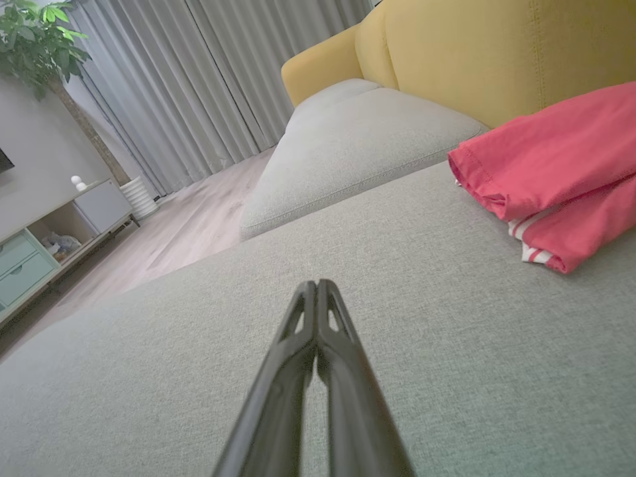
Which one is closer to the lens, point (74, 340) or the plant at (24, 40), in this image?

point (74, 340)

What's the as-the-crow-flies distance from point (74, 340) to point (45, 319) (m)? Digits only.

1.93

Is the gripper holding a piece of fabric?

No, it isn't.

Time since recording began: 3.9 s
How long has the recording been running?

3.9 s

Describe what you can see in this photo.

The camera looks across the seat of a grey and yellow sofa, with a folded red or pink piece of fabric lying on the right. The gripper's two dark fingers point forward and meet at their tips. Behind the sofa are grey curtains, a tall leafy plant, a low cabinet and a pale wood-look floor.

